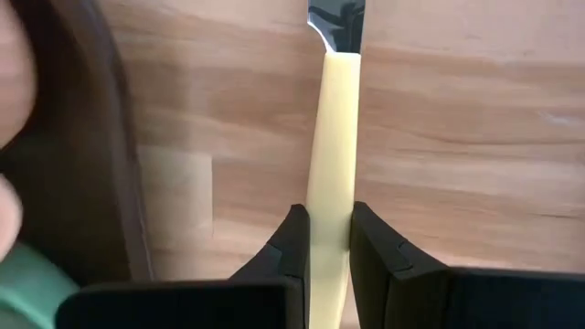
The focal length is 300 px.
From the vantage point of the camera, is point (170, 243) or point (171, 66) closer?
point (171, 66)

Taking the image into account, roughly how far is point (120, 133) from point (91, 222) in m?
0.05

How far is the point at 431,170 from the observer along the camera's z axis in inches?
4.61

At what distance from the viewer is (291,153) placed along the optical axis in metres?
0.12

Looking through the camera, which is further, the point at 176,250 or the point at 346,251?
the point at 176,250

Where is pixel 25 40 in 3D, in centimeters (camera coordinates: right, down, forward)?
(-10.3, -4.7, 11.0)

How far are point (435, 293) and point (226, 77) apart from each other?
0.10 metres

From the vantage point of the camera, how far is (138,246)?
0.14 metres

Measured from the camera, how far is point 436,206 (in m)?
0.12

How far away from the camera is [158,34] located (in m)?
0.11

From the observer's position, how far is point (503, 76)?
0.10 meters

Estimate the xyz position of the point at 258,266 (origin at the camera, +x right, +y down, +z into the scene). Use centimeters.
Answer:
(-0.8, 2.1, 6.2)

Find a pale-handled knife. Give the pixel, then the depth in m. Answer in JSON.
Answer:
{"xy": [331, 174], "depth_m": 0.098}

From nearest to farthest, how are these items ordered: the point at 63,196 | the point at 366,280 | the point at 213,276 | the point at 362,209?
the point at 366,280 → the point at 362,209 → the point at 63,196 → the point at 213,276

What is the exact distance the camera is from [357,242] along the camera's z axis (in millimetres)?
82

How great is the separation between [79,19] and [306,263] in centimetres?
11.8

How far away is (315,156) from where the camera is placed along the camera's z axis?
101mm

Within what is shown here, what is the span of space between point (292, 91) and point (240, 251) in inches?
3.34
